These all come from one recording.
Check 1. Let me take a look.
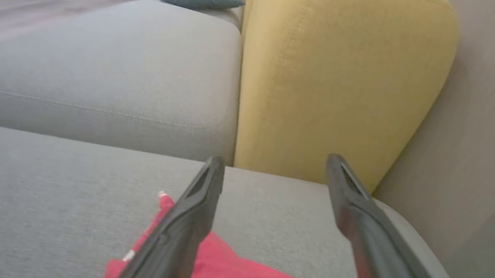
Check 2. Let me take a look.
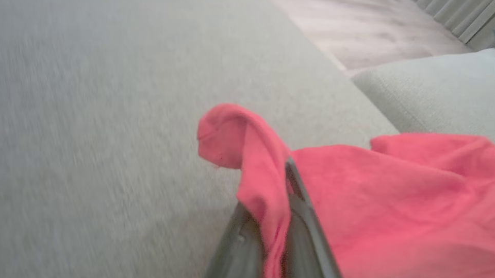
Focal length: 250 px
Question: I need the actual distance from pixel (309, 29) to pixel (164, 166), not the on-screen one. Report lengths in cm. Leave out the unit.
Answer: 133.4

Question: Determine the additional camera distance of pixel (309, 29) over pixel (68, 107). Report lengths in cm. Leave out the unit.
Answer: 112.9

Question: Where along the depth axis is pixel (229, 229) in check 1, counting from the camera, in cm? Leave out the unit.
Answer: 26.9

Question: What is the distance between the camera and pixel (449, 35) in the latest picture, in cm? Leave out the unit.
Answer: 256.2

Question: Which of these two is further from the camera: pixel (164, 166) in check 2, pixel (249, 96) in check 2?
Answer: pixel (249, 96) in check 2

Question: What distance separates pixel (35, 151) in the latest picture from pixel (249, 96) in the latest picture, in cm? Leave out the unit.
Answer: 15.4

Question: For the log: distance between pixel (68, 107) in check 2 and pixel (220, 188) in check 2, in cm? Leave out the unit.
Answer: 11.3

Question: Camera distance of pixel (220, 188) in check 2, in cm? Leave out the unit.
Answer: 16.7

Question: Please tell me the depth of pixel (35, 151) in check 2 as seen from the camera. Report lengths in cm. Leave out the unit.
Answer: 15.4

